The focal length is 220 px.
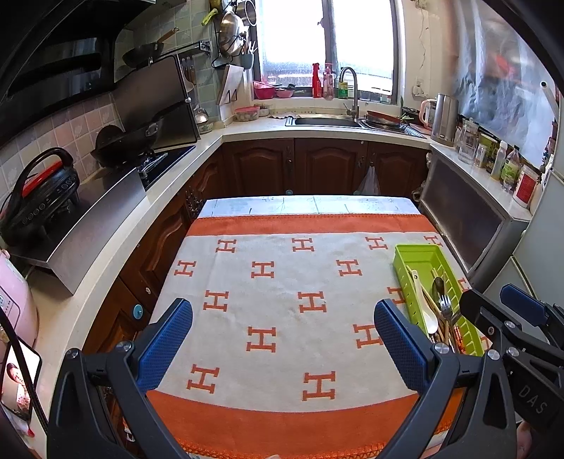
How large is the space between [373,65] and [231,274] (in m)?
1.731

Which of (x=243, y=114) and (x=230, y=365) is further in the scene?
(x=243, y=114)

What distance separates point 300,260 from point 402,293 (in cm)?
22.2

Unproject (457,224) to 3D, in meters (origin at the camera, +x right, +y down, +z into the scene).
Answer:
(0.773, -0.065, 0.712)

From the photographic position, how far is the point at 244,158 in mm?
1032

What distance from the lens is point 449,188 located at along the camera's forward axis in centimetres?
76.4

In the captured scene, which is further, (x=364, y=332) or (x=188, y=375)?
(x=364, y=332)

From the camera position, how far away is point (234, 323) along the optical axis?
1.137 feet

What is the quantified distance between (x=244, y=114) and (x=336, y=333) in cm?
128.2

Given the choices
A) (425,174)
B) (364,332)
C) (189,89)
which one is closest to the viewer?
(364,332)

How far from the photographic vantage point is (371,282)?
395mm

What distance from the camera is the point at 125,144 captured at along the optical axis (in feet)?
1.774

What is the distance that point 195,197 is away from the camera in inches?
29.72

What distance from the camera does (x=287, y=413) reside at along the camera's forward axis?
0.230 meters

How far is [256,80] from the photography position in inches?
51.06

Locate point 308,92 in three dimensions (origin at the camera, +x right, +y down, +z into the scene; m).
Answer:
(0.205, -1.064, 1.298)

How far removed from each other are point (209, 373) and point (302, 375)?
142 millimetres
